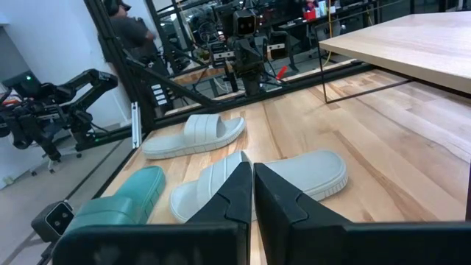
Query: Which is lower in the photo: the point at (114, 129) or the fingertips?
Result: The fingertips.
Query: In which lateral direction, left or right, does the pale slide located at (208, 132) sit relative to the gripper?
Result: Left.
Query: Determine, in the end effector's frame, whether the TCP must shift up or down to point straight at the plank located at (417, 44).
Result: Up.
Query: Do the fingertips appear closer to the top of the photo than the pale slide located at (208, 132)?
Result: No.
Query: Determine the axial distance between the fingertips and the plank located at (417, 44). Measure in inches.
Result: Approximately 8.6 in.
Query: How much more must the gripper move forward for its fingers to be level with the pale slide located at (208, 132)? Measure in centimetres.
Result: Approximately 39.4 cm.
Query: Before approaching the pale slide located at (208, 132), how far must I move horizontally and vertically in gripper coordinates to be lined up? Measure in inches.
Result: 2.7 in to the left, 5.3 in down.
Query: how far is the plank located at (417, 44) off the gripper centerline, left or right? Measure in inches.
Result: 8.5 in to the right.
